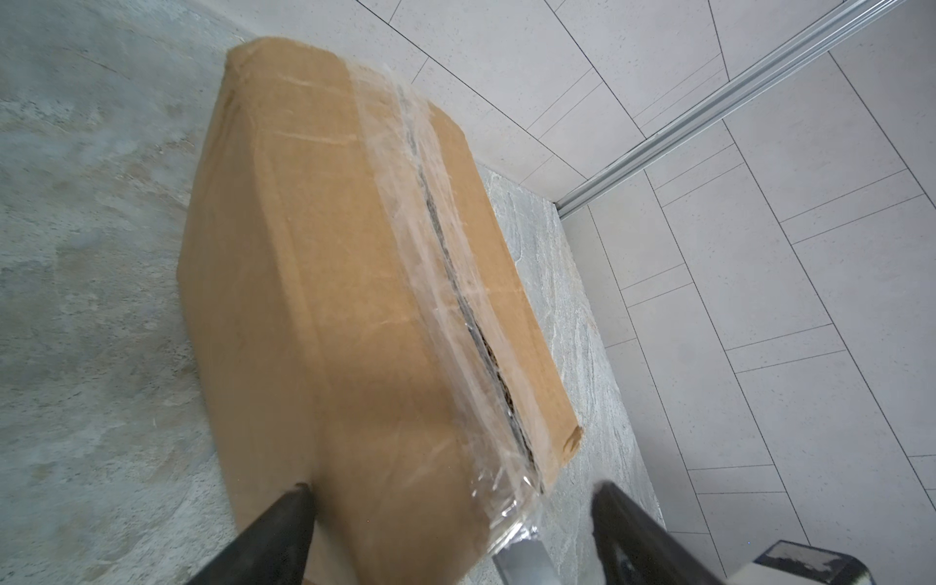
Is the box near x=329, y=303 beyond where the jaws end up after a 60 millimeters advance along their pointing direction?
no
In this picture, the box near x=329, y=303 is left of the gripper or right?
left
